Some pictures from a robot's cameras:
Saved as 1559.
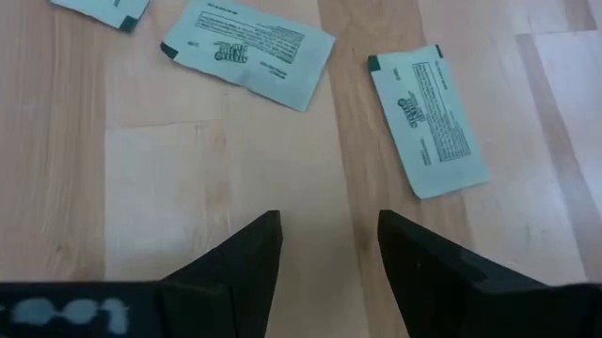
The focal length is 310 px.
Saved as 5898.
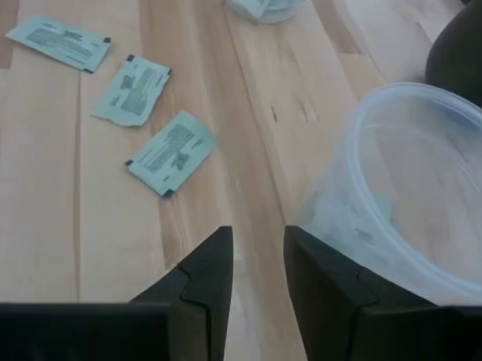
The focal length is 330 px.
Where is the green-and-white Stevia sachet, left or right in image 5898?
Left
